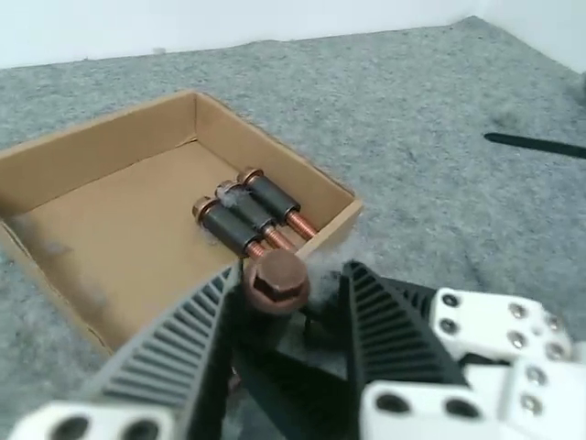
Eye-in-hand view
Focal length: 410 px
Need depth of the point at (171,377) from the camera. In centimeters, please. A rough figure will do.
8 centimeters
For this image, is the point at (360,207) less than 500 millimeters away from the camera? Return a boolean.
true
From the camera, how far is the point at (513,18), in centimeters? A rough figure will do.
58 centimeters
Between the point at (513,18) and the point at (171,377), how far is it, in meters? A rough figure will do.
0.68 meters
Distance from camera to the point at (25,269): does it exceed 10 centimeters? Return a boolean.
true
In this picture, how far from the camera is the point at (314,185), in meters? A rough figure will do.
0.27 meters
